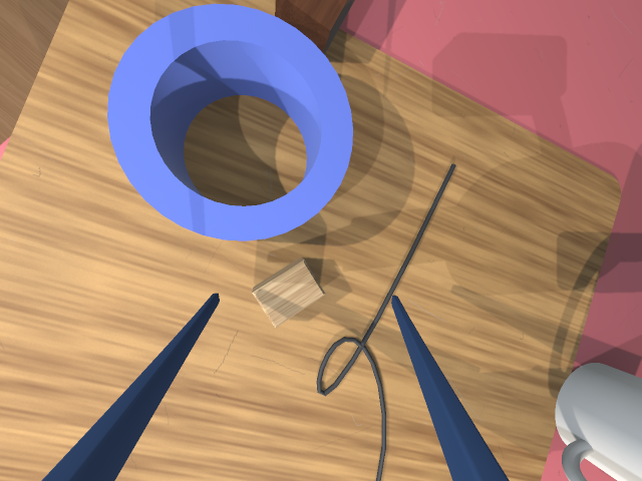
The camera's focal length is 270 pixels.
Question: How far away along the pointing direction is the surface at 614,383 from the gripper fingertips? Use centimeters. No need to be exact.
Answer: 4 centimeters

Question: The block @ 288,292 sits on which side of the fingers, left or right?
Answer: left

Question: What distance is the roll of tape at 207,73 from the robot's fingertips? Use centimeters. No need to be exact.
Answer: 13 centimeters

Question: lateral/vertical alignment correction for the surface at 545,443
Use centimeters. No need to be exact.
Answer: 19 centimeters to the right / 16 centimeters down

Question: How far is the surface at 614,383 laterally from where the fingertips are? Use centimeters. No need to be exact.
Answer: 23 centimeters to the right

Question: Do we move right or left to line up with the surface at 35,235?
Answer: left

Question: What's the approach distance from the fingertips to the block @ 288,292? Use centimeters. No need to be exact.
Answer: 2 centimeters

